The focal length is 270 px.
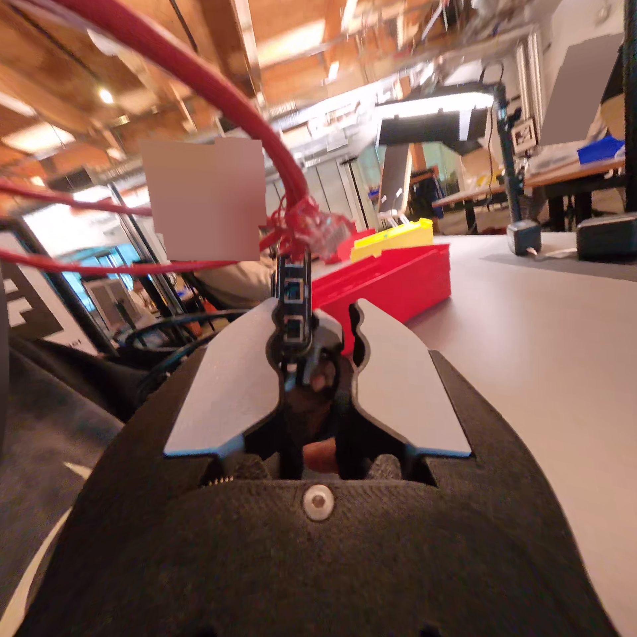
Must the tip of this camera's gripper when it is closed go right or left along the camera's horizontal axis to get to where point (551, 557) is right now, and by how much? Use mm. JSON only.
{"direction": "right", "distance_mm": 41}

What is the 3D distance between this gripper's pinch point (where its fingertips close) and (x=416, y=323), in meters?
0.373

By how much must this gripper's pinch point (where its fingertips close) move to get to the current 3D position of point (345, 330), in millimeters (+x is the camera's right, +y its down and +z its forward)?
(44, 28, 296)

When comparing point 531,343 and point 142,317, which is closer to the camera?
point 531,343

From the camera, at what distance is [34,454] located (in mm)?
216

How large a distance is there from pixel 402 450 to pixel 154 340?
2417 mm

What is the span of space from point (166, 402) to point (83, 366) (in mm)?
340

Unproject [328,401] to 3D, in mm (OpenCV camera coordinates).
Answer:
(9, 70, 225)

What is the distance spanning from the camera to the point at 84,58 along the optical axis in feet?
9.510

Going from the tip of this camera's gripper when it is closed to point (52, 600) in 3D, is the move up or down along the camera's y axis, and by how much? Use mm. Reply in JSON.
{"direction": "down", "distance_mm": 52}

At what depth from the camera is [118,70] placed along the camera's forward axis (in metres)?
3.183

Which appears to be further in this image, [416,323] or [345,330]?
[416,323]

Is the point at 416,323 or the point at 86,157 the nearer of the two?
the point at 416,323

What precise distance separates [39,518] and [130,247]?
5.684 meters

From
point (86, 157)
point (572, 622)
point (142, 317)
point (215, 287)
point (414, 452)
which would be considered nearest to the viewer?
point (572, 622)

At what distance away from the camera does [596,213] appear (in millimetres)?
2469

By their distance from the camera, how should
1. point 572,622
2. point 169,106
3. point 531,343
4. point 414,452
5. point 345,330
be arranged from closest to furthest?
point 572,622 < point 414,452 < point 531,343 < point 345,330 < point 169,106

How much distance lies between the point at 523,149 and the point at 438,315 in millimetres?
3786

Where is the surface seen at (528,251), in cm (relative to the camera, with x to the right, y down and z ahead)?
(45.5, -14.6, 58.1)

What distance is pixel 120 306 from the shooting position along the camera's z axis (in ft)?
5.748

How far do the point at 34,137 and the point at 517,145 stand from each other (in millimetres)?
6039

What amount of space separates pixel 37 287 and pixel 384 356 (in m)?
0.673

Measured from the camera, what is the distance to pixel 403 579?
0.041 meters

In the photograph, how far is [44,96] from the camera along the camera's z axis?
3.044 metres

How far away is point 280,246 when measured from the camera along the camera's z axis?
0.475 ft

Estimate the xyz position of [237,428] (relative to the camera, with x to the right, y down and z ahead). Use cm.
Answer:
(-2.0, 2.8, 6.7)

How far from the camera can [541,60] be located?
4137mm
